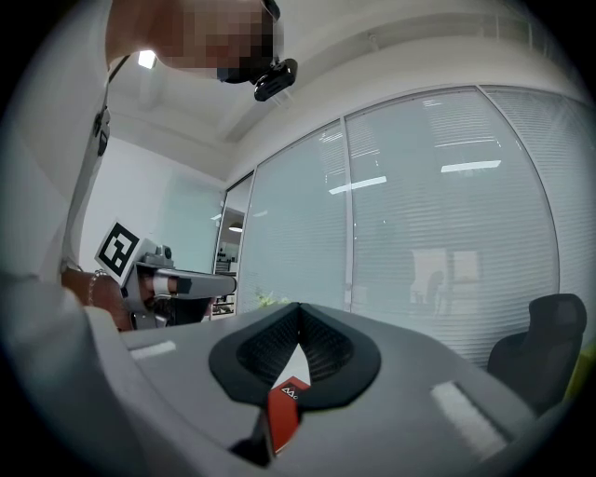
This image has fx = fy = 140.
### Let me know the depth of the surface at (257, 244).
A: 32.0 centimeters B: 61.7 centimeters C: 118.9 centimeters D: 16.6 centimeters
C

### Give me the range from the camera to the surface at (248, 169).
A: 116.4 centimeters B: 170.5 centimeters
B

### What margin of depth does the surface at (228, 210) have over the surface at (317, 119)?
A: 121.1 centimeters B: 197.3 centimeters
A

### distance from the surface at (228, 210) to the surface at (317, 119)?
A: 119.1 centimeters B: 72.6 centimeters C: 44.3 centimeters D: 195.1 centimeters
D

### What distance separates the surface at (347, 148) from the camera?
A: 80.7 centimeters B: 43.2 centimeters
A

### By what amount is the surface at (205, 123) deeper than the surface at (360, 250)?
A: 60.5 centimeters B: 31.5 centimeters C: 116.2 centimeters
C

